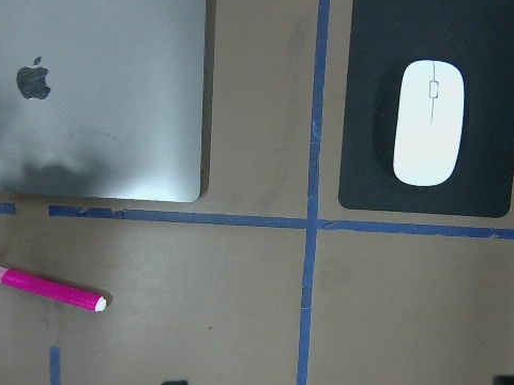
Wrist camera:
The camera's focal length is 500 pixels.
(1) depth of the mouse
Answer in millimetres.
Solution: 440
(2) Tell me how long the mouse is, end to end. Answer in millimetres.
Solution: 112
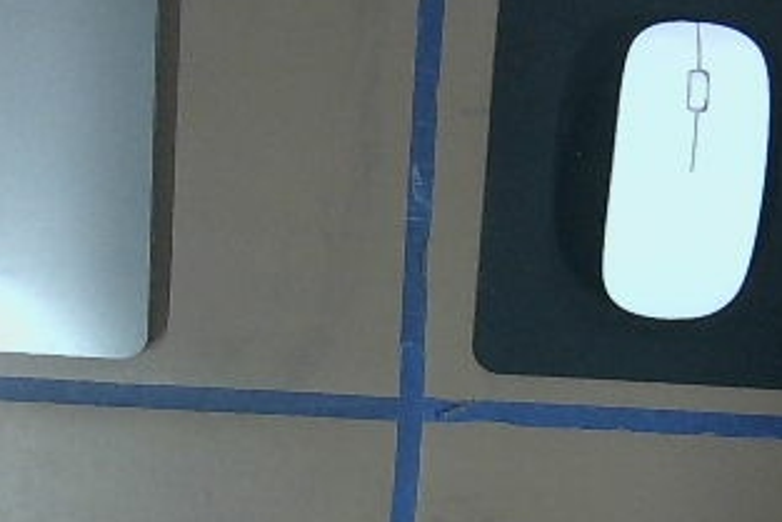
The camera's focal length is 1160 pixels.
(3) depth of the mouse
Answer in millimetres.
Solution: 436
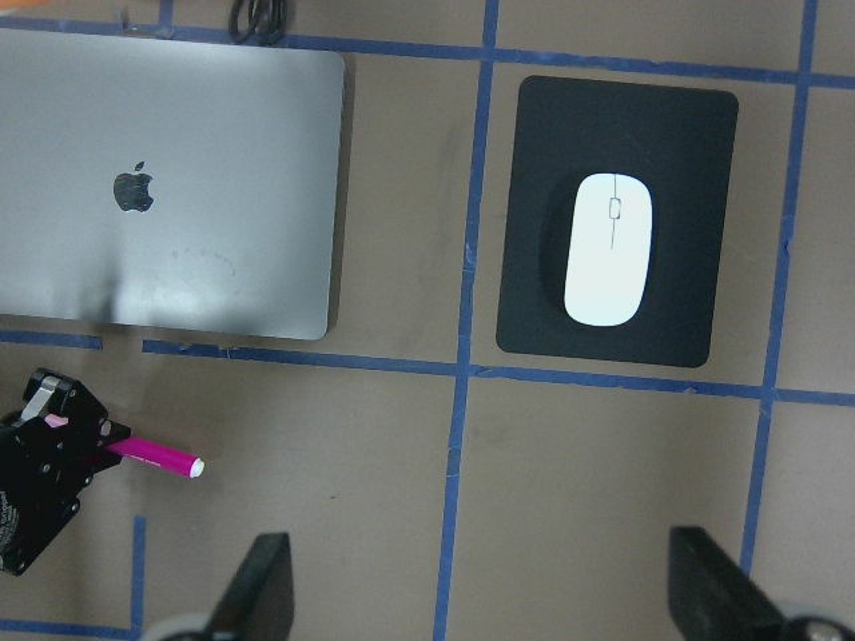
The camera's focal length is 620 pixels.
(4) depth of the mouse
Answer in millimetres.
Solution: 451
